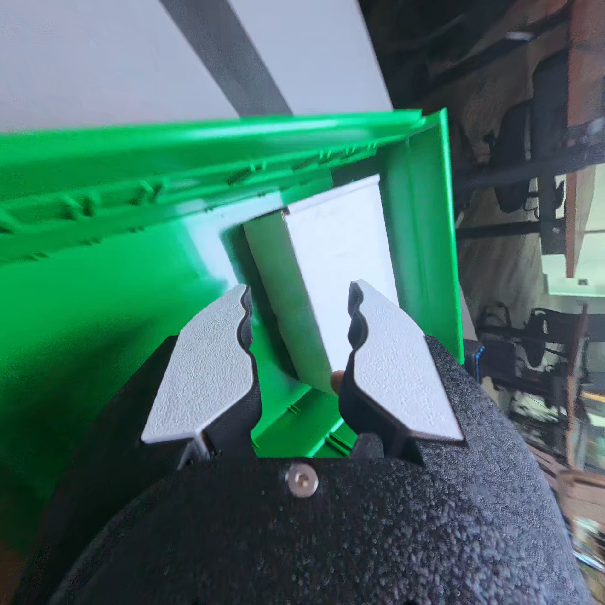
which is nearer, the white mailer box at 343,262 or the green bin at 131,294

The green bin.

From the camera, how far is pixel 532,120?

About 109.1 cm.

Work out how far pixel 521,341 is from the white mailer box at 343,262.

About 339.1 cm.

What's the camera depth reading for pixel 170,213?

About 14.6 cm.

